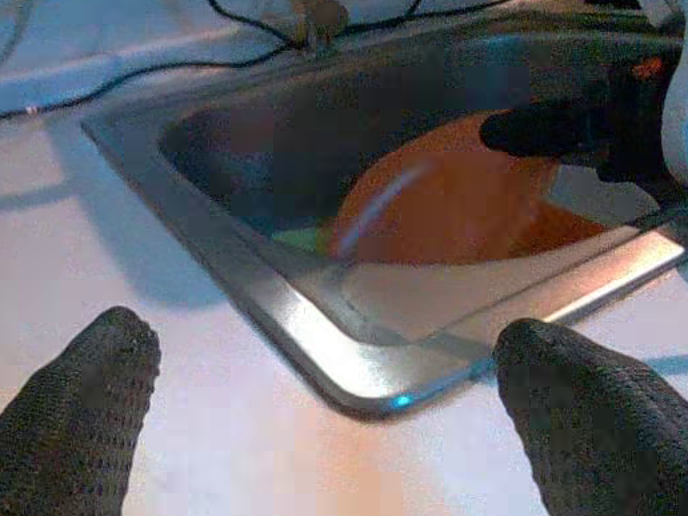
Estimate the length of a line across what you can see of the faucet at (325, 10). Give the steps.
Physical size ≈ 3.6 cm
Edge pixels: (305, 17), (341, 5)
Apparent size = √((341 − 305)² + (17 − 5)²) = 38 px
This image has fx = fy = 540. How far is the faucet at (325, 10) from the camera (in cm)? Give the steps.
Depth = focal length × physical size ÷ apparent size = 540 × 3.6 ÷ 38 = 51.2 cm
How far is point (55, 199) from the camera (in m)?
0.33
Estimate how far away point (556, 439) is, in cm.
8.1
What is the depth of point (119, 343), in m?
0.09
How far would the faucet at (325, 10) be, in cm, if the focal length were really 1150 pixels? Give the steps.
Depth = focal length × physical size ÷ apparent size = 1150 × 3.6 ÷ 38 = 108.9 cm
